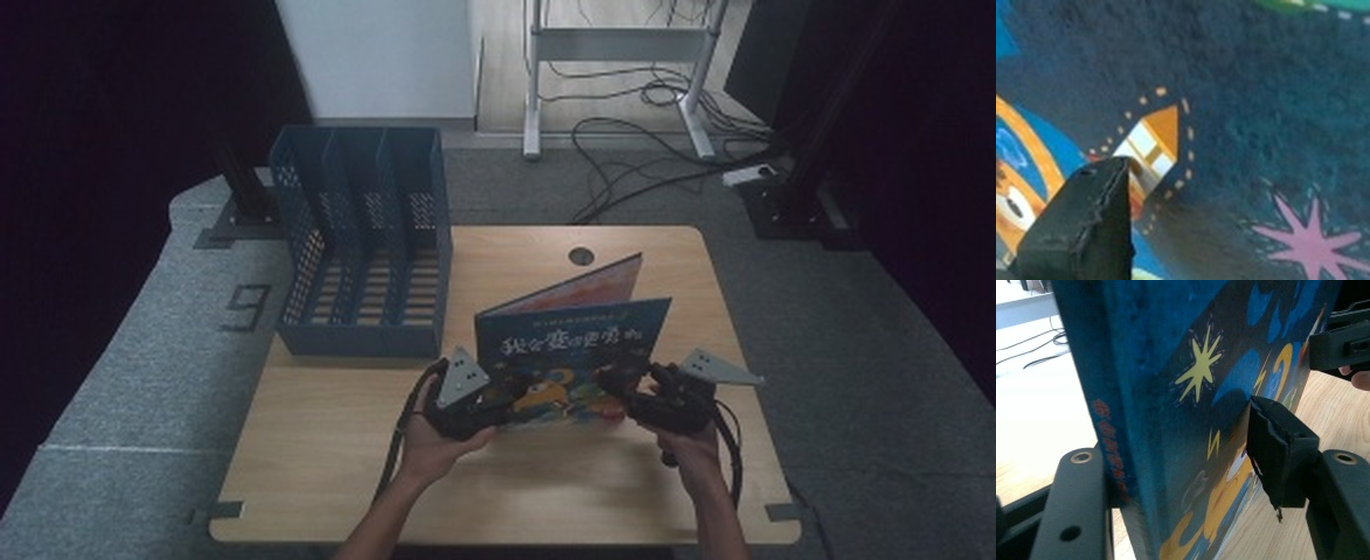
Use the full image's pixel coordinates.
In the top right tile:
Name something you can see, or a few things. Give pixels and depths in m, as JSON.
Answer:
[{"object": "book", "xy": [1286, 120], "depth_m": 0.082}]

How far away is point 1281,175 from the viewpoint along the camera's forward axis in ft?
0.29

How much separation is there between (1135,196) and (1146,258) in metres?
0.03

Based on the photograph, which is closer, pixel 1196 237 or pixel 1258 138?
pixel 1258 138

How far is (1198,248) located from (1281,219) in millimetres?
29

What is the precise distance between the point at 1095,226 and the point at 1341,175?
40mm

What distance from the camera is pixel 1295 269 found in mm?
100

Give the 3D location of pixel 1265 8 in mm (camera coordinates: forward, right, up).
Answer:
(74, 12, 19)

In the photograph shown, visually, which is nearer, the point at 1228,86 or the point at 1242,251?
the point at 1228,86

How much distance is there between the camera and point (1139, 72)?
3.95 inches

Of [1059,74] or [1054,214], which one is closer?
[1054,214]

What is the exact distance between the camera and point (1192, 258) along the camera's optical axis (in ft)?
0.40

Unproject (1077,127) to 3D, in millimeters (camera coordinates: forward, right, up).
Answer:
(125, -26, 3)

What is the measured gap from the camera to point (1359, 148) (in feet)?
0.25

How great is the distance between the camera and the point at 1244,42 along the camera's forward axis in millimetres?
80

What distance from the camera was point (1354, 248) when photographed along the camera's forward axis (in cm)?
8.8

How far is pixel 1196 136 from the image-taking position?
0.10 meters
